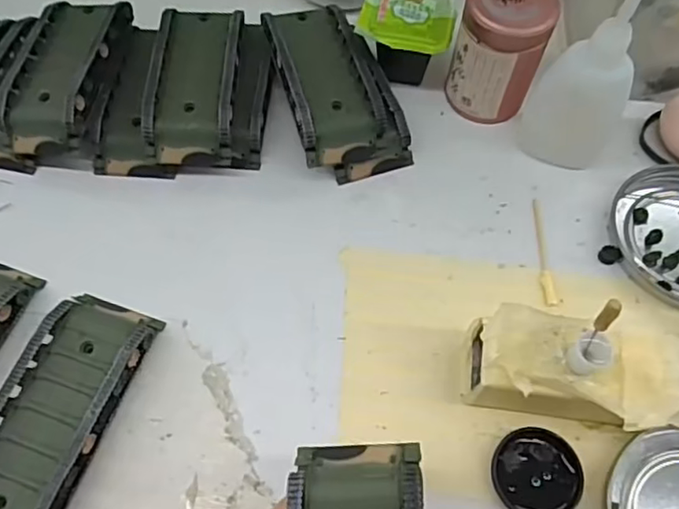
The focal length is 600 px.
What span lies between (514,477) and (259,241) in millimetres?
158

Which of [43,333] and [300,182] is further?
[300,182]

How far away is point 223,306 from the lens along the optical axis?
0.28 metres

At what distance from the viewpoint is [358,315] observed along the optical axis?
0.28 meters

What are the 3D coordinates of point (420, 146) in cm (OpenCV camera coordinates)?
(4.4, -5.8, 32.6)

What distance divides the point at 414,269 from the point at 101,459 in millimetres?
163

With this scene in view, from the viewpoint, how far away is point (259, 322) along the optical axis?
281mm

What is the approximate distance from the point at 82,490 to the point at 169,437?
0.128 ft

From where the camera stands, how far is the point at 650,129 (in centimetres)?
33.1

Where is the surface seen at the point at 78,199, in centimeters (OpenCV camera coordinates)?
(-13.5, -2.8, 31.0)

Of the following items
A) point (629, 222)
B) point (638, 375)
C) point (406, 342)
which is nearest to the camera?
point (638, 375)

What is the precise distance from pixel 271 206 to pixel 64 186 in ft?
0.36

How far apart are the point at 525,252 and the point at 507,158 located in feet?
0.19

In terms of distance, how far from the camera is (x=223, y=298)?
28.7cm

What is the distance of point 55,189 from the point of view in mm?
313

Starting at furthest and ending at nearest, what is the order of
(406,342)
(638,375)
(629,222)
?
1. (629,222)
2. (406,342)
3. (638,375)

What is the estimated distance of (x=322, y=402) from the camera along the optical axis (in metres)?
0.27

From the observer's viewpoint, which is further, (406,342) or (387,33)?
(387,33)

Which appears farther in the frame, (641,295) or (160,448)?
(641,295)

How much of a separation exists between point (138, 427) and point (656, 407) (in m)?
0.21

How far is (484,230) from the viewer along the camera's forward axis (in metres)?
0.30

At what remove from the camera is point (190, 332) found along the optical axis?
0.910 ft

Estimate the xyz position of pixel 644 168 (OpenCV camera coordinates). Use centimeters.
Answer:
(15.9, -4.5, 31.4)
